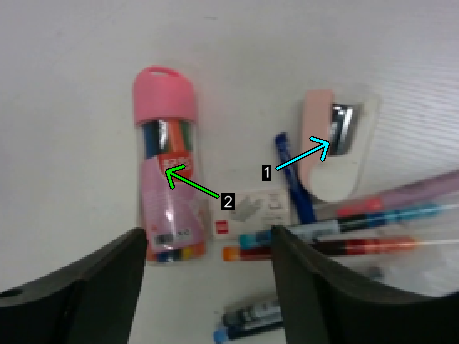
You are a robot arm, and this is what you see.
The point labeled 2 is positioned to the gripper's left.
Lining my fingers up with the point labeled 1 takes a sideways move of 6.6 centimetres to the right.
